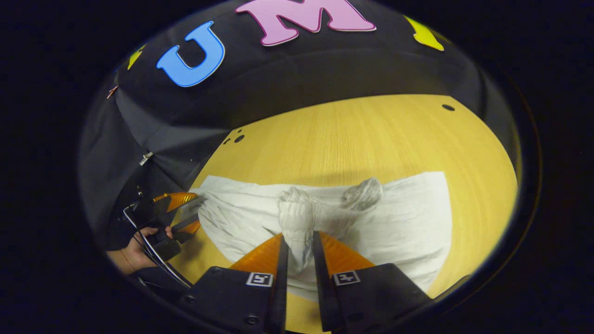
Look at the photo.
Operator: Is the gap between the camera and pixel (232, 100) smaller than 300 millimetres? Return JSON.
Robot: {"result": false}
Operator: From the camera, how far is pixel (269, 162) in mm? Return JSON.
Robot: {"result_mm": 382}
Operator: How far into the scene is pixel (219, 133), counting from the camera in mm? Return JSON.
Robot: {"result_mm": 696}
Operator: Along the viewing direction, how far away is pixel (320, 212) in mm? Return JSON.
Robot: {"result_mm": 192}
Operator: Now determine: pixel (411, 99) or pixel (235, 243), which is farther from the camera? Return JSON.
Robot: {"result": "pixel (411, 99)"}
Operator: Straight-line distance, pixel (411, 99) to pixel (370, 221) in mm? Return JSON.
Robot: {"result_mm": 529}
